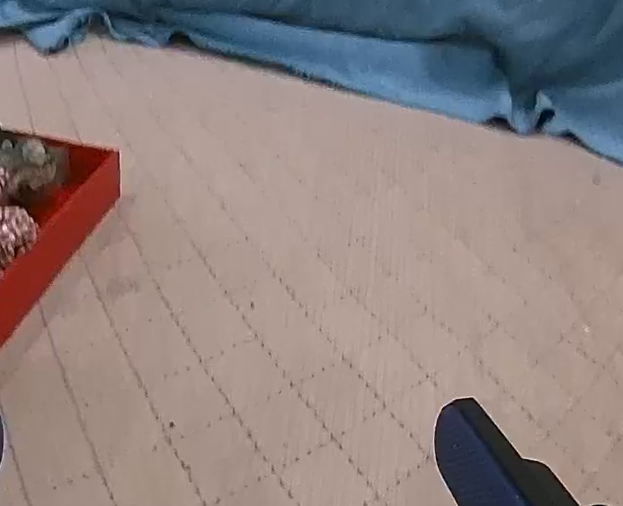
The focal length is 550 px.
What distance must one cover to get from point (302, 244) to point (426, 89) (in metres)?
0.297

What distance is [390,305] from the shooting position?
0.317 m

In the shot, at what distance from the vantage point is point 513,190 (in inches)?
17.20

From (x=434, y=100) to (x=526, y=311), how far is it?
0.947 feet

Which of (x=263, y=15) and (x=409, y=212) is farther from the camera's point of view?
(x=263, y=15)

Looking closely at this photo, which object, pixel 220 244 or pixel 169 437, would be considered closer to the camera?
pixel 169 437

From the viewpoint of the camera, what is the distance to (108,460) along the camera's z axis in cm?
20.9

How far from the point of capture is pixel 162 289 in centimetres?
29.5

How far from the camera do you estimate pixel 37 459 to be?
0.200 m

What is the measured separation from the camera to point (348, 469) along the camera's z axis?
0.229 m

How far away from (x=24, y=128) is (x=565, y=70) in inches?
22.17

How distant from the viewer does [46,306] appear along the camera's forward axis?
0.880 ft

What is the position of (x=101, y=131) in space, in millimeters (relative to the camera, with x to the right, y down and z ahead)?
(-168, -99, 415)

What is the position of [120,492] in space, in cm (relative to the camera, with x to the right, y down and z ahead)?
(-7.4, 9.8, 19.9)

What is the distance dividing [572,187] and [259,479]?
384 mm

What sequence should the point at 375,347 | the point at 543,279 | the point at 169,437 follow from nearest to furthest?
the point at 169,437 → the point at 375,347 → the point at 543,279

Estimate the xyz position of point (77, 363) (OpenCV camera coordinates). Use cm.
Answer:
(-11.1, 5.4, 24.5)

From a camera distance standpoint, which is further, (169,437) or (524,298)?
(524,298)

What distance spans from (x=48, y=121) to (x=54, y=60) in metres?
0.147

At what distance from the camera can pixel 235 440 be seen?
0.231m

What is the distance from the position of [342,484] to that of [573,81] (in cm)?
53.8

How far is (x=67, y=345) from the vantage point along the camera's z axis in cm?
25.2

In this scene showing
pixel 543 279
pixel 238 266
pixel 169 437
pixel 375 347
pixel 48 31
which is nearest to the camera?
pixel 169 437
